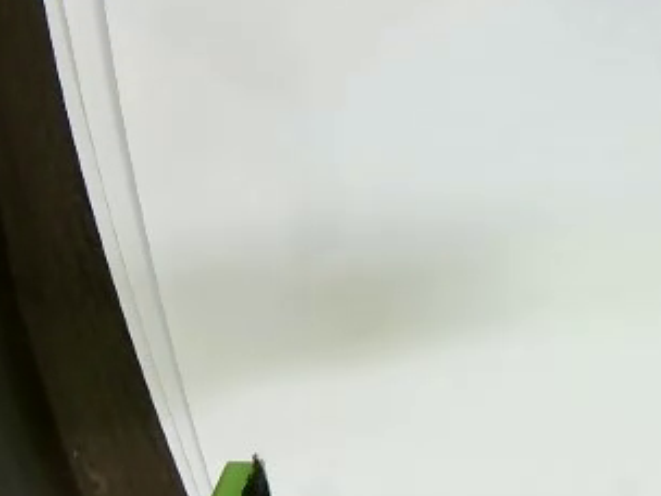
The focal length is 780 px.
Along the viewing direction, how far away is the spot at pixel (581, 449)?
9.5 inches, roughly.

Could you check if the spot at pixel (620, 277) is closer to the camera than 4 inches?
no

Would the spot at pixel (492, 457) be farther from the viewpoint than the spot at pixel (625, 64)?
yes

